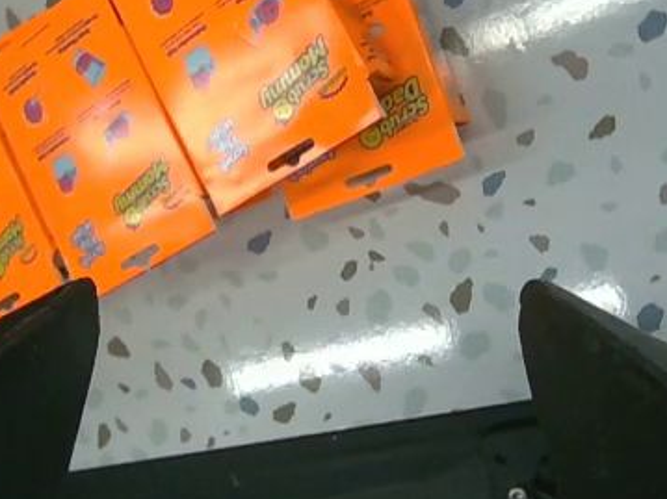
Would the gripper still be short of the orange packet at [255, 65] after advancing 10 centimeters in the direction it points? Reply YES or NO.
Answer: YES
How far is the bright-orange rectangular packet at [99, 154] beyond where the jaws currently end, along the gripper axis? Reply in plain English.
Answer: The bright-orange rectangular packet at [99, 154] lies ahead of the gripper tips, along the gripper axis, by 193 millimeters.
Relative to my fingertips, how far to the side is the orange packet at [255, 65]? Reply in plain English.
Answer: Measured sideways from the fingers, the position of the orange packet at [255, 65] is 27 millimeters to the left.
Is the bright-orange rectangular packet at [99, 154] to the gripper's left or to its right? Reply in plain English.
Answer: Relative to my fingers, the bright-orange rectangular packet at [99, 154] is on my left.
